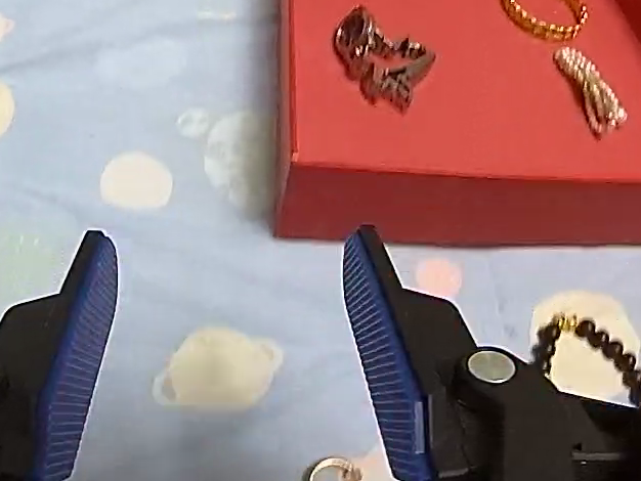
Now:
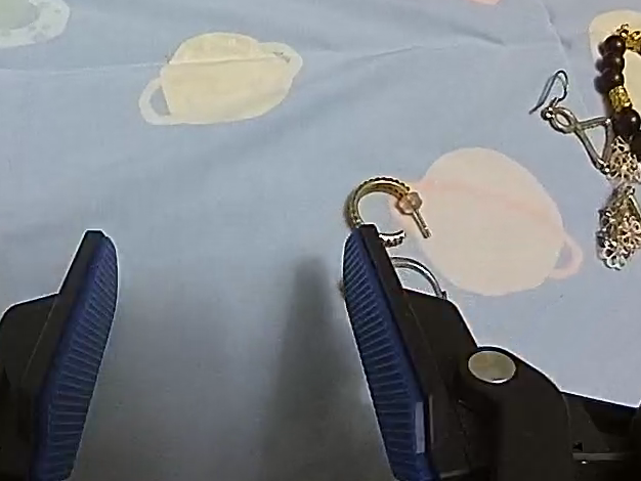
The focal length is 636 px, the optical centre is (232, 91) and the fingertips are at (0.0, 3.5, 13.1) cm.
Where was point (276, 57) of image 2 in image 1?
[263, 352]
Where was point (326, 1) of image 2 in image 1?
[307, 301]
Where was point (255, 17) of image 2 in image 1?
[248, 315]
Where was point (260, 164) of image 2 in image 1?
[243, 442]
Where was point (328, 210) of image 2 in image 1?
out of view
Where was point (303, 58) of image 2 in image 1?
[284, 354]
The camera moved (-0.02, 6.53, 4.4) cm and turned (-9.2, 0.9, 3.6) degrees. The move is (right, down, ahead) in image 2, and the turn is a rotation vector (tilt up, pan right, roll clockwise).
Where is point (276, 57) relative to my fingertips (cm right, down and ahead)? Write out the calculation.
Match in image 1: (263, 352)
Lens distortion: too large to triangulate
Depth: about 17.6 cm
Right of the camera = (x - centre x) * depth / focal length = (276 - 232) * 17.6 / 636 = 1.2 cm
Down from the camera = (y - centre y) * depth / focal length = (57 - 91) * 17.6 / 636 = -0.9 cm
From the fingertips = (right, down, depth) - fingertips = (1.2, -0.9, 17.6) - (0.0, 3.5, 13.1) = (1.2, -4.4, 4.5) cm
If I closed now, would that point be between the fingertips? no
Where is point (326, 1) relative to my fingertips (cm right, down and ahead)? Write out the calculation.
Match in image 1: (307, 301)
Lens distortion: small
Corrected for the turn = (307, 301) rotated by (9.2, -0.9, -3.6) degrees = (304, 188)
Parallax in y = 188 - 1 = 187 px
Pixels from centre = 188 - 91 = 97 px
Depth = (focal length * move down - pixels from centre * move ahead) / parallax = (636 * 6.53 - 97 * 4.4) / 187 = (4153.08 - 426.8) / 187 = 3726.28 / 187 = 19.9 cm
Right of the camera = (x - centre x) * depth / focal length = (326 - 232) * 19.9 / 636 = 2.9 cm
Down from the camera = (y - centre y) * depth / focal length = (1 - 91) * 19.9 / 636 = -2.8 cm
From the fingertips = (right, down, depth) - fingertips = (2.9, -2.8, 19.9) - (0.0, 3.5, 13.1) = (2.9, -6.3, 6.8) cm
If I closed now, would that point be between the fingertips? no
